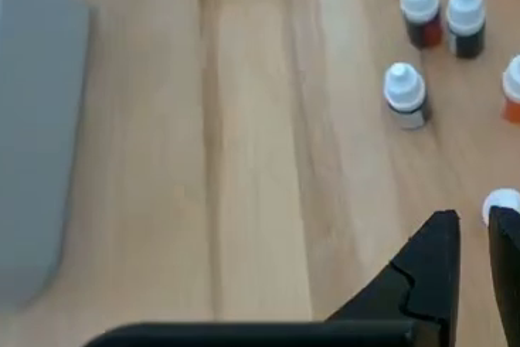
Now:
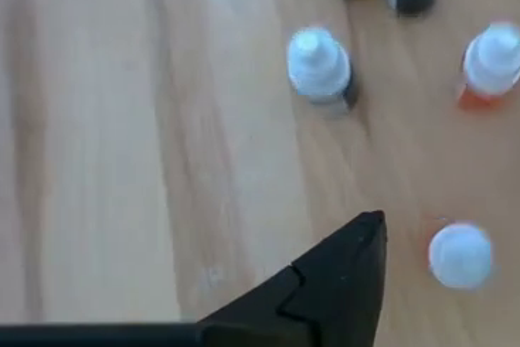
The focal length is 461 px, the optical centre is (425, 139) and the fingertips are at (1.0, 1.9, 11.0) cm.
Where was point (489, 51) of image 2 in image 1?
[518, 69]
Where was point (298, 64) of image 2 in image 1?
[391, 85]
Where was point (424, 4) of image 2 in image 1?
[476, 51]
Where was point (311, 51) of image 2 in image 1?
[400, 75]
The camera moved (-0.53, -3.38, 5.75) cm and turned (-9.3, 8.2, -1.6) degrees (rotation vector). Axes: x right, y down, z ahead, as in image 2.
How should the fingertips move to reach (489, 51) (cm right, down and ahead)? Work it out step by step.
Match in image 1: (518, 69)
Lens distortion: small
With the camera's turn undone = (518, 69) rotated by (9.3, -8.2, 1.6) degrees = (456, -6)
Parallax in y = -6 - 51 = -57 px
Pixels from centre = -6 - 139 = -145 px
Depth = (focal length * move down - pixels from centre * move ahead) / parallax = (461 * (-3.38) - (-145) * 5.75) / (-57) = (-1558.18 - (-833.75)) / (-57) = -724.43 / (-57) = 12.7 cm
Right of the camera = (x - centre x) * depth / focal length = (489 - 425) * 12.7 / 461 = 1.8 cm
Down from the camera = (y - centre y) * depth / focal length = (51 - 139) * 12.7 / 461 = -2.4 cm
Offset = (right, down, depth) - fingertips = (1.8, -2.4, 12.7) - (1.0, 1.9, 11.0) = (0.8, -4.3, 1.7) cm
Between the fingers? no
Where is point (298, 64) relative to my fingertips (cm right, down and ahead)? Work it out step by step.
Match in image 1: (391, 85)
Lens distortion: small
With the camera's turn undone = (391, 85) rotated by (9.3, -8.2, 1.6) degrees = (324, 3)
Parallax in y = 3 - 64 = -61 px
Pixels from centre = 3 - 139 = -136 px
Depth = (focal length * move down - pixels from centre * move ahead) / parallax = (461 * (-3.38) - (-136) * 5.75) / (-61) = (-1558.18 - (-782)) / (-61) = -776.18 / (-61) = 12.7 cm
Right of the camera = (x - centre x) * depth / focal length = (298 - 425) * 12.7 / 461 = -3.5 cm
Down from the camera = (y - centre y) * depth / focal length = (64 - 139) * 12.7 / 461 = -2.1 cm
Offset = (right, down, depth) - fingertips = (-3.5, -2.1, 12.7) - (1.0, 1.9, 11.0) = (-4.5, -4.0, 1.7) cm
Between the fingers? no
